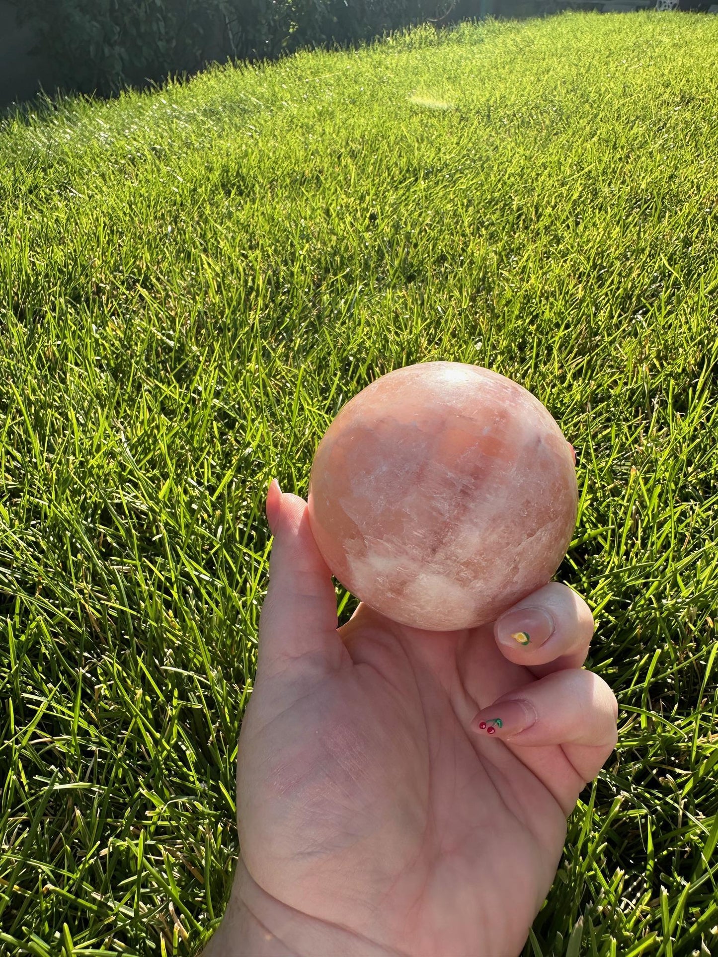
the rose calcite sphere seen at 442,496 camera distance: 0.26 m
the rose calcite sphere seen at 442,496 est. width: 0.08 m
